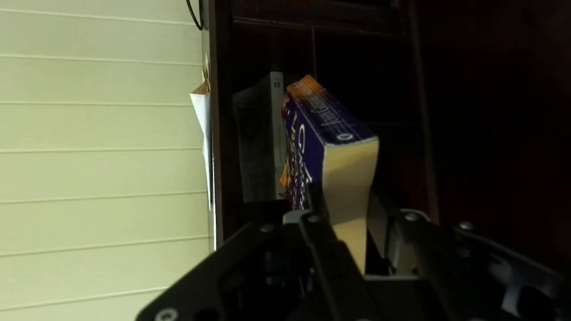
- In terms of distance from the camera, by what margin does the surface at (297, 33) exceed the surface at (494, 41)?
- 3.5 inches
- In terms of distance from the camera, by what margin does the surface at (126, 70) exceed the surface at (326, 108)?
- 15.4 inches
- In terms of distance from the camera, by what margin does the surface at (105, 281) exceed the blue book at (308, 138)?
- 13.8 inches
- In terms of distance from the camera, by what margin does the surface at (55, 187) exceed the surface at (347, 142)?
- 15.1 inches
